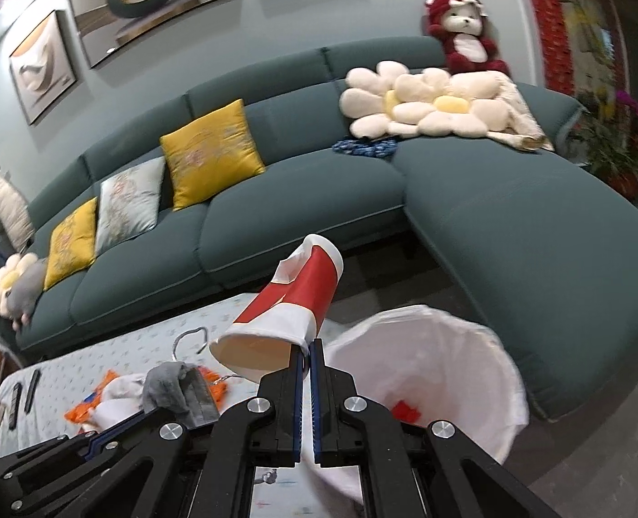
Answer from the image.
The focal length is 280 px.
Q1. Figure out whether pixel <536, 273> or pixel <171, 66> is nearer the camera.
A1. pixel <536, 273>

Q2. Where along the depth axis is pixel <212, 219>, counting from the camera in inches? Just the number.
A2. 37.1

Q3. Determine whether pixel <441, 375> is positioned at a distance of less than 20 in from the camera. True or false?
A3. true

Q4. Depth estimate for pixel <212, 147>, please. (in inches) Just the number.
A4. 41.4

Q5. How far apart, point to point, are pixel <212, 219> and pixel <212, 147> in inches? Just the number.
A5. 13.8

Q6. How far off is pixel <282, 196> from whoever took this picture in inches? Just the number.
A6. 35.3

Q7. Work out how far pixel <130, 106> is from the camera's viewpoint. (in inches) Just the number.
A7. 44.8

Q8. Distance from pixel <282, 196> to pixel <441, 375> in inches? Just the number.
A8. 28.0

